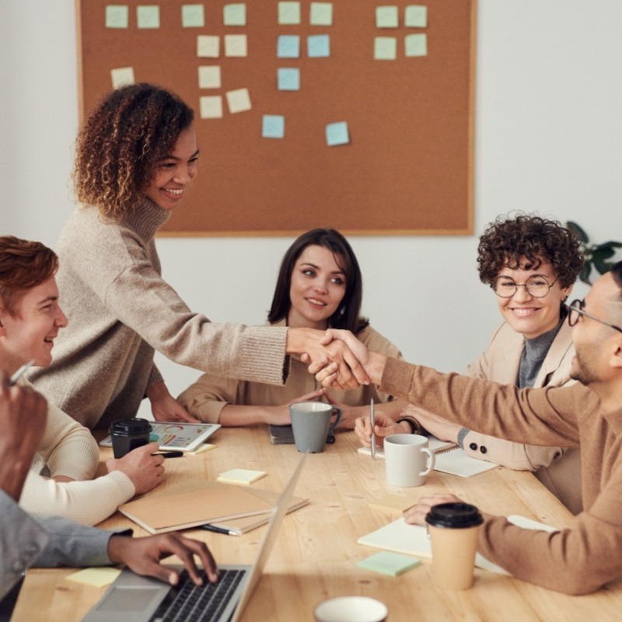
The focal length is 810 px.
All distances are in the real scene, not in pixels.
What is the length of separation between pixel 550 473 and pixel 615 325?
680mm

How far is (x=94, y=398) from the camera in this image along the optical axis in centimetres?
204

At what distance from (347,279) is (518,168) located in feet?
3.86

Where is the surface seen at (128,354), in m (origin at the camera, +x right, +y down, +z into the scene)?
(-0.47, 0.11, 2.11)

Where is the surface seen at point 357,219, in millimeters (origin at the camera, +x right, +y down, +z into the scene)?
(193, -380, 3387)

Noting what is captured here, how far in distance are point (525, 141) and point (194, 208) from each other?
1408 millimetres

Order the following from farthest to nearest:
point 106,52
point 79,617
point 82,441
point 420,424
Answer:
point 106,52 > point 420,424 > point 82,441 > point 79,617

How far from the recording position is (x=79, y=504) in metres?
1.42

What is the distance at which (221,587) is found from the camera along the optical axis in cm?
115

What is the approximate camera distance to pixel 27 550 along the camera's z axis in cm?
103

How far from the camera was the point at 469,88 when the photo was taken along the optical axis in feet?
11.0

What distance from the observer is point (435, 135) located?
3371mm

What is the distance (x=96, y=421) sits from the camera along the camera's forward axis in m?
2.09

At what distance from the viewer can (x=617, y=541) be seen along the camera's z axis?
1.13m

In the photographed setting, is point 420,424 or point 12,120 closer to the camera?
point 420,424

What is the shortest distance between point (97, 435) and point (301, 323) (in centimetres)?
83

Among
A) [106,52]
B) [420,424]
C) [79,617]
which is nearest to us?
[79,617]

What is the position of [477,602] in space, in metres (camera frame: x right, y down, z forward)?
(0.23, 0.40, 1.11)

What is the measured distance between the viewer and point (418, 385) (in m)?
1.72

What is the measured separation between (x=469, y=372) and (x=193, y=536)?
4.06 ft

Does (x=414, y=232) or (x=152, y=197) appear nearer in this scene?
(x=152, y=197)

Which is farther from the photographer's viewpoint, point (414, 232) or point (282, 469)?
point (414, 232)

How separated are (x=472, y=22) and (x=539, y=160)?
0.63 meters
